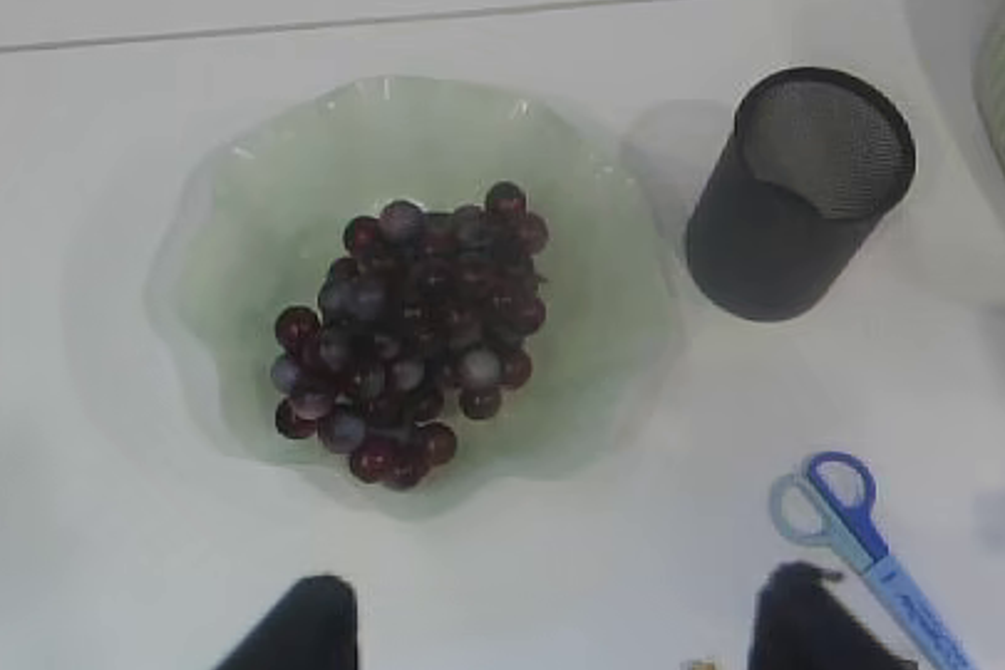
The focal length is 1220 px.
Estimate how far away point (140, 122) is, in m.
0.627
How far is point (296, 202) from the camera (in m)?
0.586
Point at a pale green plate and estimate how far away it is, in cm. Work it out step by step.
Position in the image: (331, 160)
Edges: (212, 361), (652, 214)
Span in the image = √((652 - 212)² + (361 - 214)²) = 464 px
Real span ≈ 21.4 cm
Distance = focal length × real span / span in the image = 1220 × 21.4 / 464 = 56.3 cm
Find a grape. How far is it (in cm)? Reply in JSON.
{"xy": [299, 321], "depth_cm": 49.6}
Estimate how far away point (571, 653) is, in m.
0.540
